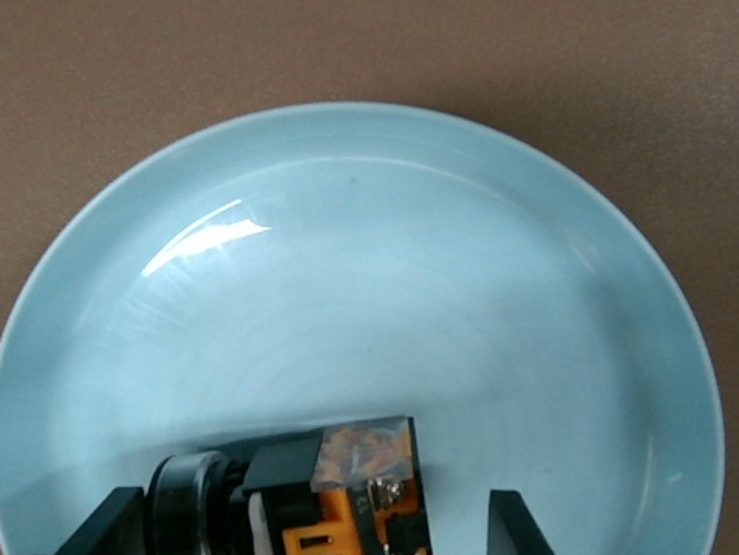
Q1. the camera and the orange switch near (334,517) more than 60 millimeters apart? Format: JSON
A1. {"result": true}

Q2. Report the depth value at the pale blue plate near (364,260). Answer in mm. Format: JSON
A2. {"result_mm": 153}

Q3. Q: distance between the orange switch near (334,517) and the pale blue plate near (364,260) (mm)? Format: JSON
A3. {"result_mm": 62}

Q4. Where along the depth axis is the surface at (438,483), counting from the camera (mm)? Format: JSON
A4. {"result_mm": 162}

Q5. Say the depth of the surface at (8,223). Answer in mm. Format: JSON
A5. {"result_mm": 158}

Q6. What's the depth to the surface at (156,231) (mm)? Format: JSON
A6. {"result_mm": 149}

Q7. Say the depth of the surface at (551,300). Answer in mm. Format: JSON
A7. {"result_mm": 151}

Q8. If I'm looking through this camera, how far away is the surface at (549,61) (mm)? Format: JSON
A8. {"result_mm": 152}

